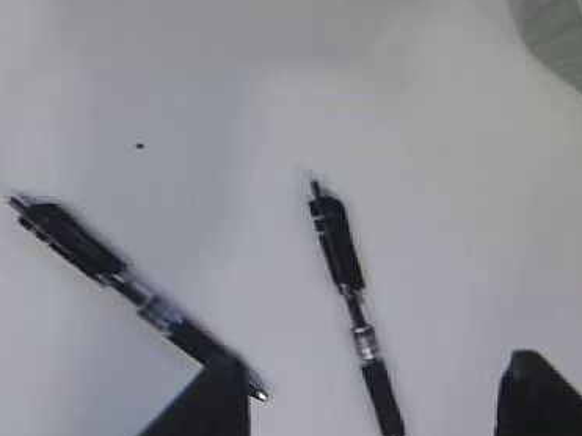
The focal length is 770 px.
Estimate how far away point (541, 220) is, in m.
0.392
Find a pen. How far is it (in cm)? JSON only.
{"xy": [52, 225], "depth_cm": 34.3}
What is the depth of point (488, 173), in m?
0.387
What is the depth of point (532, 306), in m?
0.391
